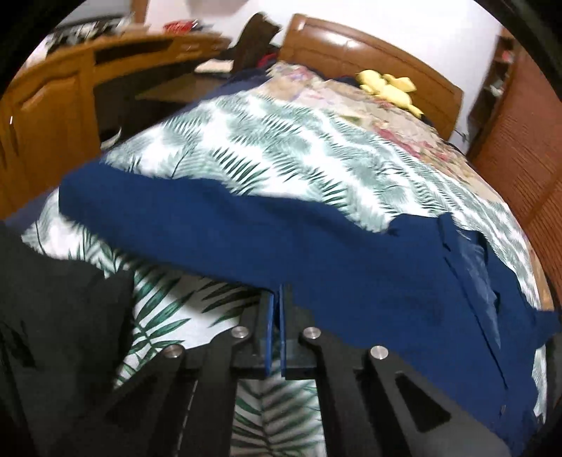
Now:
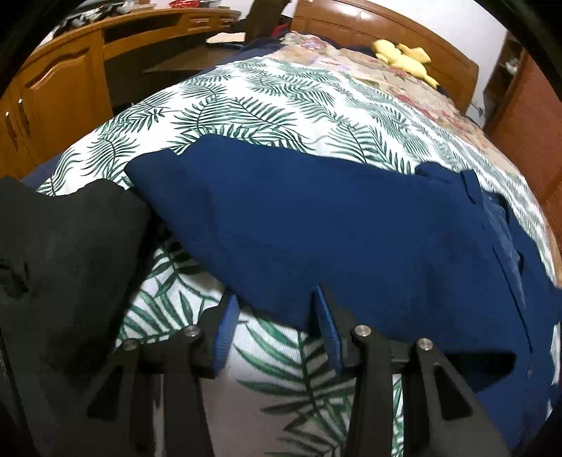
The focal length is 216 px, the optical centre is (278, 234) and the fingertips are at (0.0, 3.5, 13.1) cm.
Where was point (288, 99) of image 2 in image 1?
[265, 150]
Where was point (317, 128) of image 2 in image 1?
[288, 189]
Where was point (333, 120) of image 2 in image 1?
[307, 177]
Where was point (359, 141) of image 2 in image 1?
[330, 203]
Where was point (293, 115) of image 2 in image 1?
[266, 172]
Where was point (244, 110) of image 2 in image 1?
[218, 167]
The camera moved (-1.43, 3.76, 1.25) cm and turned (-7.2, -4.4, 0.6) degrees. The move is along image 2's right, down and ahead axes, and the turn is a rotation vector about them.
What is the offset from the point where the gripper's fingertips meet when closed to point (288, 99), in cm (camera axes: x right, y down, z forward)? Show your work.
Match in image 1: (265, 150)
Lens distortion: too large to triangulate
Depth ≈ 27.0 cm
Right of the camera ≈ 1.5 cm
Down from the camera ≈ -19.6 cm
Offset = (right, down, depth) − fingertips = (1.5, -19.6, 27.0) − (0.0, 3.5, 13.1) = (1.5, -23.1, 13.9) cm
Between the fingers? no
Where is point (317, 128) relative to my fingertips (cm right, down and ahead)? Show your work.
Match in image 1: (288, 189)
Lens distortion: too large to triangulate
Depth ≈ 21.8 cm
Right of the camera ≈ 4.3 cm
Down from the camera ≈ -11.8 cm
Offset = (right, down, depth) − fingertips = (4.3, -11.8, 21.8) − (0.0, 3.5, 13.1) = (4.3, -15.3, 8.7) cm
Between the fingers? no
